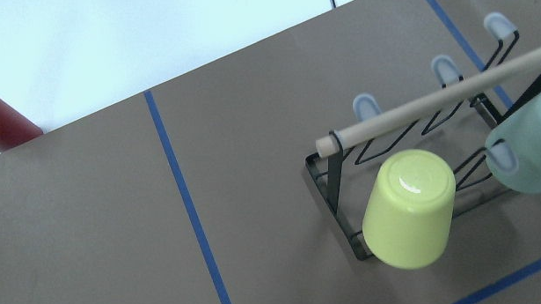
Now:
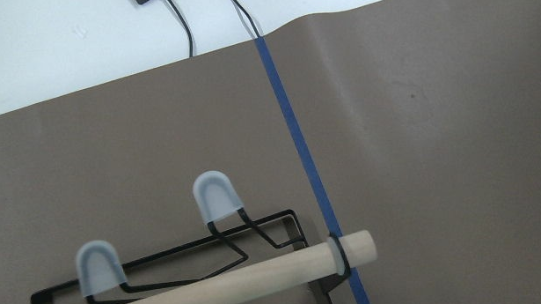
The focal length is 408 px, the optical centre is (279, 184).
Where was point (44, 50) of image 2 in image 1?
[217, 17]
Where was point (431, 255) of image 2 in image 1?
out of view
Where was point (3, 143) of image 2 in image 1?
[245, 69]
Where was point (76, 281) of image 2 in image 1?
hidden
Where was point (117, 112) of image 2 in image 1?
[322, 39]
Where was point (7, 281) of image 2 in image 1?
[277, 157]
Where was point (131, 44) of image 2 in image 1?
[285, 5]
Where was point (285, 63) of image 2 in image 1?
out of view
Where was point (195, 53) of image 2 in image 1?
[337, 5]
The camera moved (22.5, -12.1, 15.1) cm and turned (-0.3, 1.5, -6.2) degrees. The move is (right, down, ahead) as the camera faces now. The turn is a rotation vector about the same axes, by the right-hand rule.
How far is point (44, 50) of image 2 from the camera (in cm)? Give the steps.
Match in image 1: (217, 17)
Lens distortion: small
With the camera's turn undone = (217, 17) rotated by (0.3, -1.5, 6.2) degrees = (225, 8)
Shift in x = 225 − 44 = 181 px
Pixels from centre = 225 − 279 = -54 px
Depth = (focal length × move right − pixels from centre × move ahead) / shift = (408 × 22.5 − (-54) × 15.1) / 181 = (9180 − (-815.4)) / 181 = 9995.4 / 181 = 55.2 cm
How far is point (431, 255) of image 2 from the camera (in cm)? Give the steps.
Match in image 1: out of view, so can't triangulate
Depth by eye ≈ 35.0 cm
